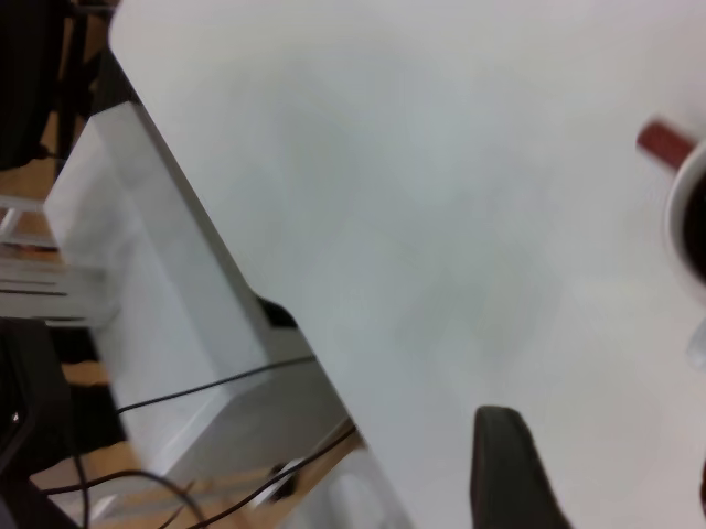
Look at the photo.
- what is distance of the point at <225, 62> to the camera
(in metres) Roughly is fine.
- It's about 0.64 metres away.
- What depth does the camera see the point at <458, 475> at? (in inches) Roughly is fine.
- That's 18 inches.
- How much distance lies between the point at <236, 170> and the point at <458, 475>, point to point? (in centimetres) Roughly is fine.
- Straight line: 33 centimetres.
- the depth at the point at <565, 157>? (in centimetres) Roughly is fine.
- Somewhere near 42 centimetres.
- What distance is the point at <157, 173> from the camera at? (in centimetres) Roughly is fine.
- It's about 128 centimetres away.
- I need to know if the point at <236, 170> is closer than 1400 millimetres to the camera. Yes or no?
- Yes.
